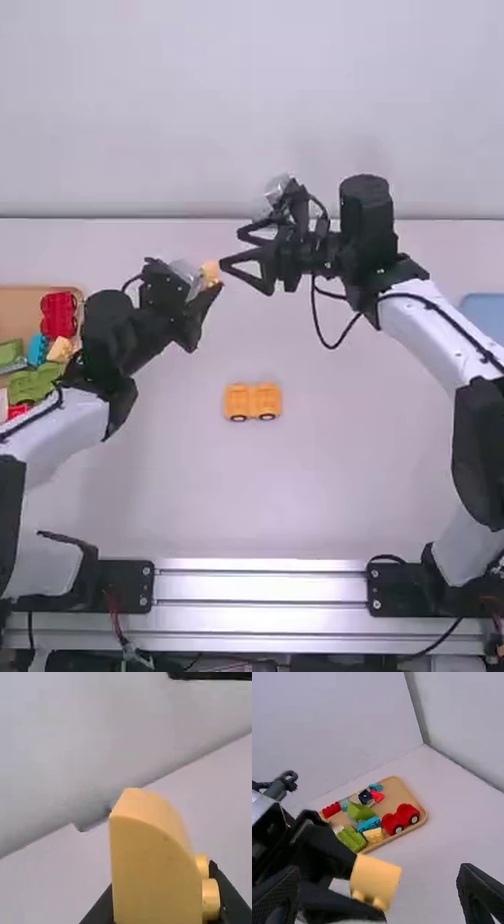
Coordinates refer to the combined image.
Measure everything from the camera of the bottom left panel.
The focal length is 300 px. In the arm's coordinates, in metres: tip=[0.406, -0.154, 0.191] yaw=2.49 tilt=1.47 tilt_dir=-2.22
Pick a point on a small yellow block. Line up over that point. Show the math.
Small yellow block: pixel (150, 877)
Going straight down, the gripper lands at: (169, 887)
Gap right in the image ≈ -0.002 m
Gap up in the image ≈ -0.019 m (as if seen from straight overhead; perspective puts the point's pixel above the landing spot)
Image right, in the arm's axes = (cos(yaw), sin(yaw)) = (cos(2.49), sin(2.49)) = (-0.795, 0.606)
Image up, in the arm's axes = (-sin(yaw), cos(yaw)) = (-0.606, -0.795)
Move = gap right · image right + gap up · image up = -0.002 · (-0.795, 0.606) + (-0.019) · (-0.606, -0.795) = (0.013, 0.014) m
New position = tip + move = (0.406, -0.154) + (0.013, 0.014) = (0.419, -0.140) m
Distance to move = √(0.013² + 0.014²) = 0.019 m
Already lined up (within 0.02 m)? 0.019 < 0.02, so yes
